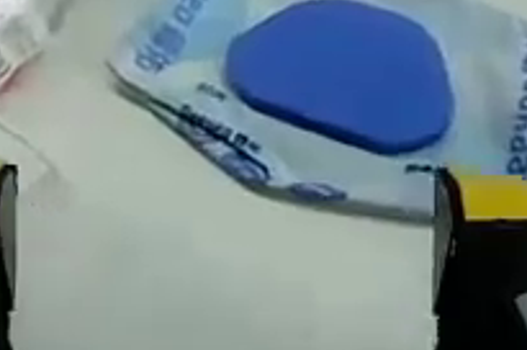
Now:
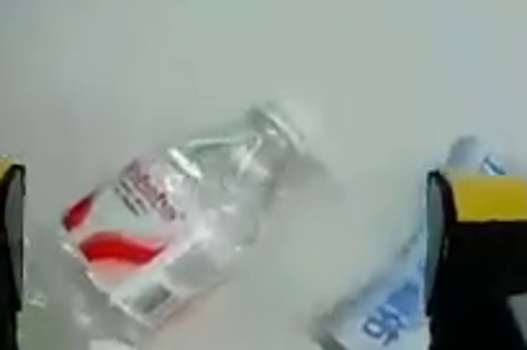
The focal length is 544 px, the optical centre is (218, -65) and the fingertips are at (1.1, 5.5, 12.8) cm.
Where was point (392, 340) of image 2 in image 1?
[160, 71]
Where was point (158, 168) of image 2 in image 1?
out of view
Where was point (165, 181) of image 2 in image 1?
out of view
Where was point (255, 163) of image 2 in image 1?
out of view
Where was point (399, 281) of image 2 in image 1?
[159, 25]
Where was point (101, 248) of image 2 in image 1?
out of view
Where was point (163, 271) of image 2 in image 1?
out of view
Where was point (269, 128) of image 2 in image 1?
out of view
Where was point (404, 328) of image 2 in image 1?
[171, 63]
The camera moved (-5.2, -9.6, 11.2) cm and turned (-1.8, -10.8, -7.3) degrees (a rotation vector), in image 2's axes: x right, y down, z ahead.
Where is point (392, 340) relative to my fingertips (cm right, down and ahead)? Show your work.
Match in image 1: (160, 71)
Lens distortion: too large to triangulate
Depth ~ 15.6 cm
Right of the camera ~ 6.6 cm
Down from the camera ~ 15.4 cm
From the fingertips = (right, down, depth) - fingertips = (6.6, 15.4, 15.6) - (1.1, 5.5, 12.8) = (5.5, 9.9, 2.8) cm
Is that point where the fingertips would close? no
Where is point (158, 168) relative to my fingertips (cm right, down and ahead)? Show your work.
Match in image 1: out of view, so can't triangulate
Depth ~ 19.7 cm
Right of the camera ~ -2.4 cm
Down from the camera ~ 9.1 cm
From the fingertips = (right, down, depth) - fingertips = (-2.4, 9.1, 19.7) - (1.1, 5.5, 12.8) = (-3.5, 3.6, 6.9) cm
Is that point where the fingertips would close? no
